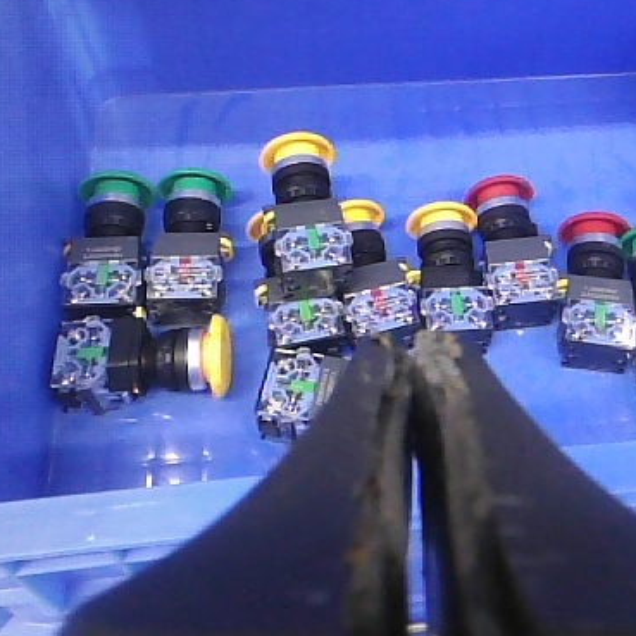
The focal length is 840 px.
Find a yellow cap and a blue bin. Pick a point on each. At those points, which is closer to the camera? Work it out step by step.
Yellow cap: pixel (299, 142), depth: about 42.6 cm
Blue bin: pixel (602, 12), depth: about 50.9 cm
Depths: 42.6 < 50.9
Closer: yellow cap
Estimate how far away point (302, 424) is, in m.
0.375
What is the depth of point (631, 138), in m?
0.520
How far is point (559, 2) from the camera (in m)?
0.499
